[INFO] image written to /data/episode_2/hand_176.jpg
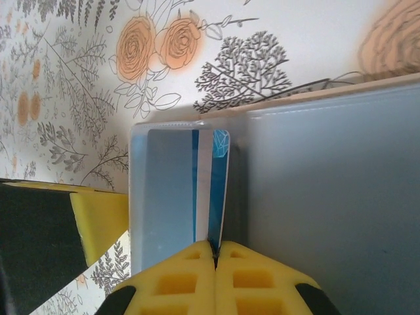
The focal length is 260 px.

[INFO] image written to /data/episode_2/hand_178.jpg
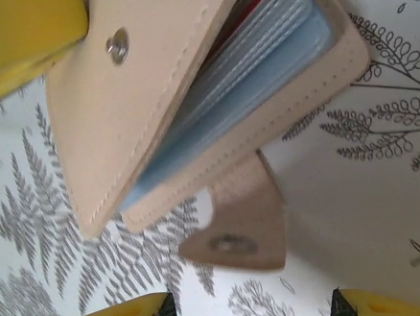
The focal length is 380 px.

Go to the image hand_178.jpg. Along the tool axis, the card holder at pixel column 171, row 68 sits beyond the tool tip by 9 mm.
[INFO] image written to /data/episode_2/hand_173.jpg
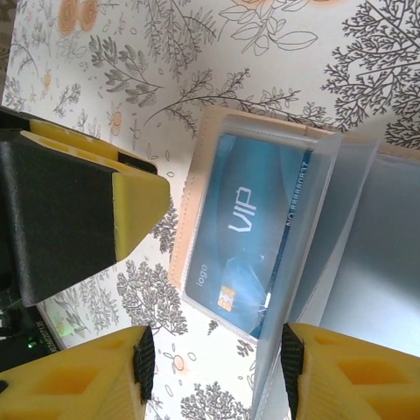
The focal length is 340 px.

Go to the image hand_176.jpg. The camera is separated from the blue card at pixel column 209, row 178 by 96 mm.
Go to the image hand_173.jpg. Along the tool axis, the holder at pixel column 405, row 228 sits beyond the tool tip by 39 mm.
